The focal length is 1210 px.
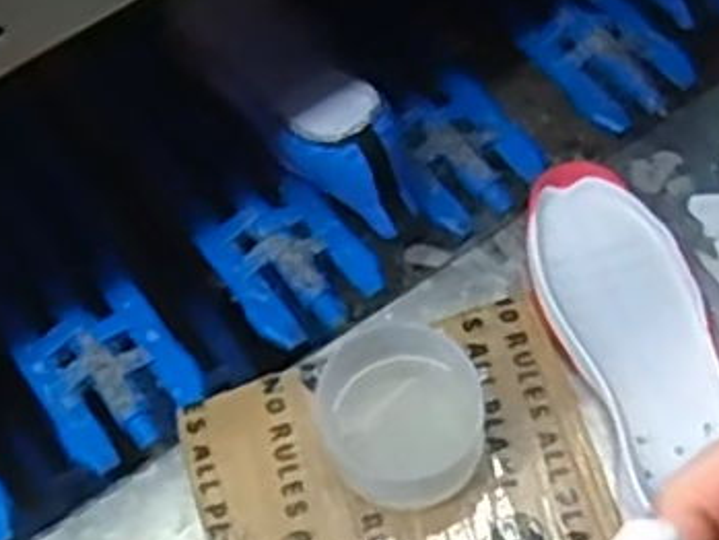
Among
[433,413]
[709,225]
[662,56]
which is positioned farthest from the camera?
[662,56]

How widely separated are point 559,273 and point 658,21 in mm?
271

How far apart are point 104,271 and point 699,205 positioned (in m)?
0.421

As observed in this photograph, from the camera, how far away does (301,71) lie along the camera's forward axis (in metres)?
0.836

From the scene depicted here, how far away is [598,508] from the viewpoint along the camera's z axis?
711 millimetres

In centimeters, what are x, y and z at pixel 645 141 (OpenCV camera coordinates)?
(20.6, -9.3, 85.3)

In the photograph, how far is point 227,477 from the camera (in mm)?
749

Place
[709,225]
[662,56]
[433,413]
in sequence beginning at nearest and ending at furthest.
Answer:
[433,413] → [709,225] → [662,56]

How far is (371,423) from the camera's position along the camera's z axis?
2.341 ft

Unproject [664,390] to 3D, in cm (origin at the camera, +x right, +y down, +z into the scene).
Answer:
(18.8, 7.5, 73.0)

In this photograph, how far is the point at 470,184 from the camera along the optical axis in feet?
2.858

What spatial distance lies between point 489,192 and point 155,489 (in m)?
0.308

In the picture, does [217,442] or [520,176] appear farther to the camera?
[520,176]

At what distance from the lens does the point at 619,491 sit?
712mm

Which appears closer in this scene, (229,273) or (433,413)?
(433,413)

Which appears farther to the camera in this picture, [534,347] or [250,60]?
[250,60]

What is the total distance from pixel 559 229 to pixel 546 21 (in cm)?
23.2

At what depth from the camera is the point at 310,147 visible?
795 millimetres

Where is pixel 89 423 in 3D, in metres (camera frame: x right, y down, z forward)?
(-0.176, 0.102, 0.825)

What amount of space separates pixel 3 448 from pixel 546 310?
1.573ft

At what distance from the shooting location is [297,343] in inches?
33.03

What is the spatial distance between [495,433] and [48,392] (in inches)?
12.25

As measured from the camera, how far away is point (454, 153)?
0.887m
